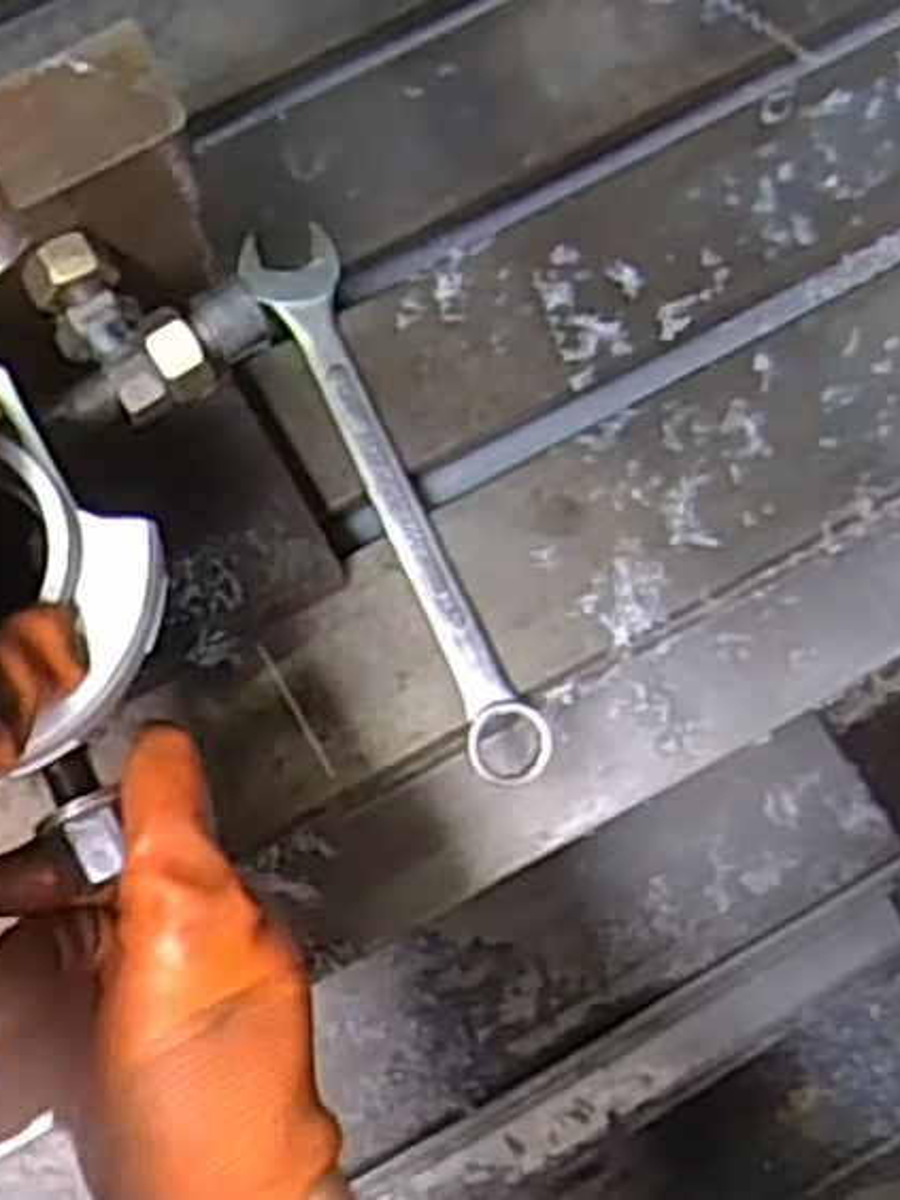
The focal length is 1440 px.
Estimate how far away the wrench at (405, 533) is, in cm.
61.1
